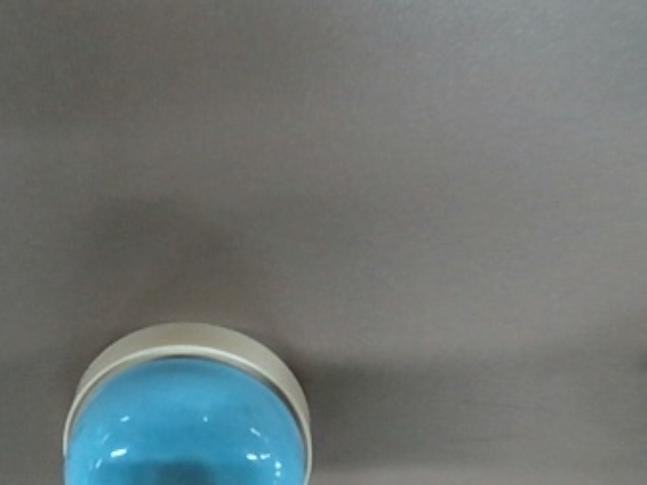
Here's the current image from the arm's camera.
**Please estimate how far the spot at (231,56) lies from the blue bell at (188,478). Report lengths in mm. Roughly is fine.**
94

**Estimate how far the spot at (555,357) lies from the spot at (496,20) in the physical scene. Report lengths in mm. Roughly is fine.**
85

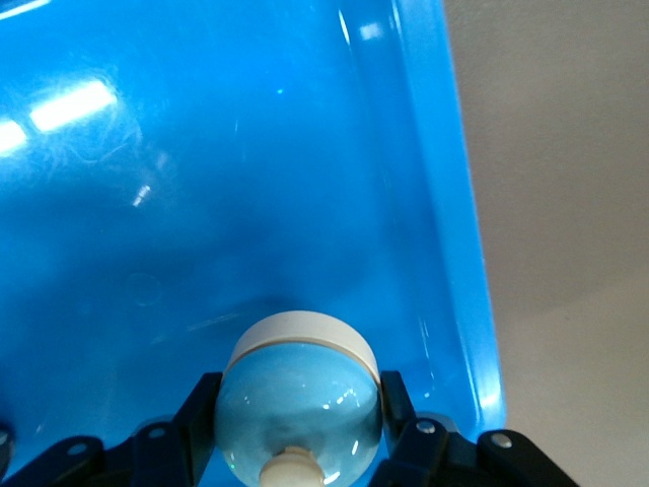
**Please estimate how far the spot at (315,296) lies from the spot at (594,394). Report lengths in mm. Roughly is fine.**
171

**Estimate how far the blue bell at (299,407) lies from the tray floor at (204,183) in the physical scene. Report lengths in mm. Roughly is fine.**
91

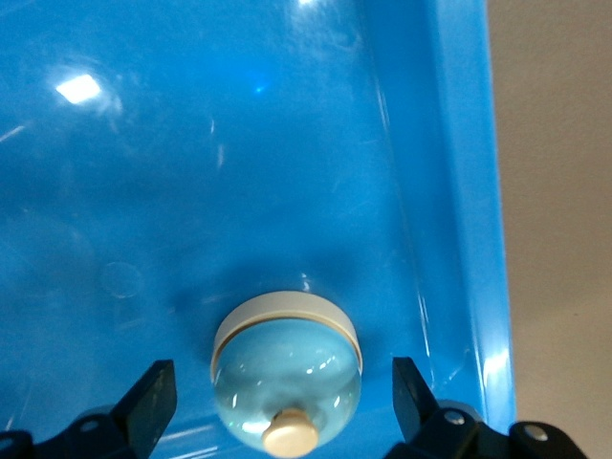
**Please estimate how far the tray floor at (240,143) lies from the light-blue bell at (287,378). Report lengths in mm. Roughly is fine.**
84

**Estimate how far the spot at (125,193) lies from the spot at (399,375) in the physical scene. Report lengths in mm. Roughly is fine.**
121

